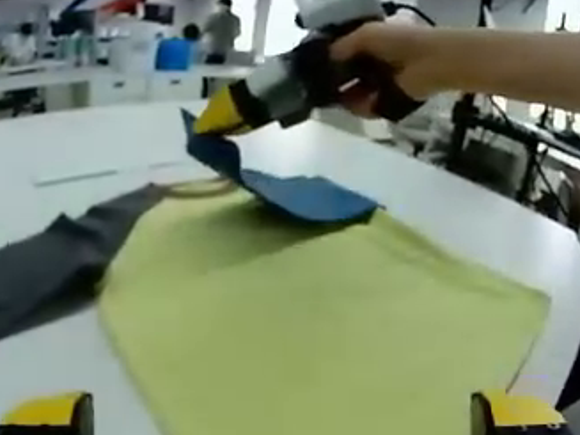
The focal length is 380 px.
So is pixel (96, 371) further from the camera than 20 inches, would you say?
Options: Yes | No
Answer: No
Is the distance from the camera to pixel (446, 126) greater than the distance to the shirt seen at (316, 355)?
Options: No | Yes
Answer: Yes
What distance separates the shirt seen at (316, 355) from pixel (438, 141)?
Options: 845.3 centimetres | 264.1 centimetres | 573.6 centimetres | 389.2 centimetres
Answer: 264.1 centimetres
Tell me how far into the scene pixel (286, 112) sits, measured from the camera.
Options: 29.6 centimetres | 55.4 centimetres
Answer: 29.6 centimetres
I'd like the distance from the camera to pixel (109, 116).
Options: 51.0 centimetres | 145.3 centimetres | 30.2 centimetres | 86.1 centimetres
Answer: 86.1 centimetres
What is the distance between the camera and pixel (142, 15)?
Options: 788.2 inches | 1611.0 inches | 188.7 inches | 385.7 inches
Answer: 188.7 inches
